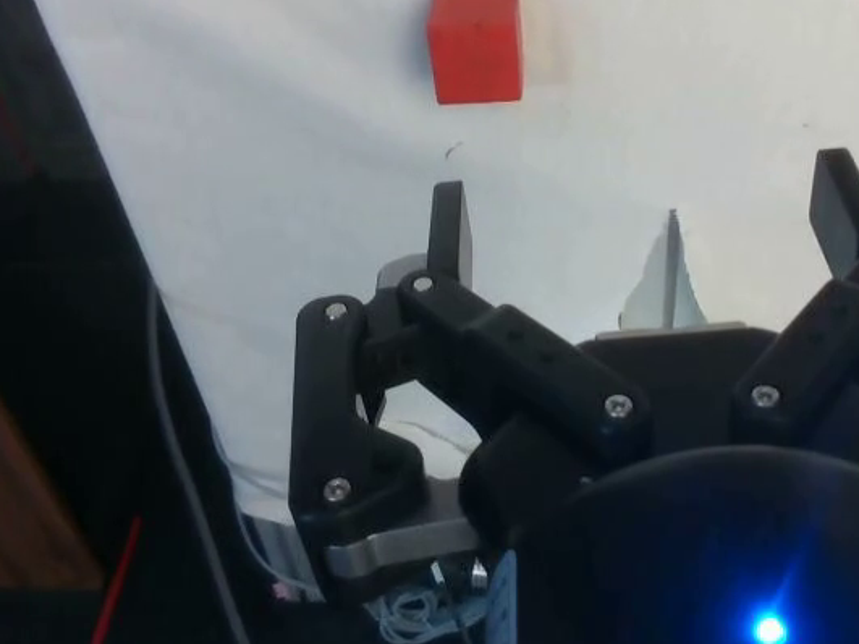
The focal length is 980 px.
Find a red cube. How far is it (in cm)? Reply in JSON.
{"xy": [476, 16], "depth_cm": 53.4}
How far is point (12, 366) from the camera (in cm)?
126.0
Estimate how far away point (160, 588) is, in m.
1.094
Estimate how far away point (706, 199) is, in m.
0.665
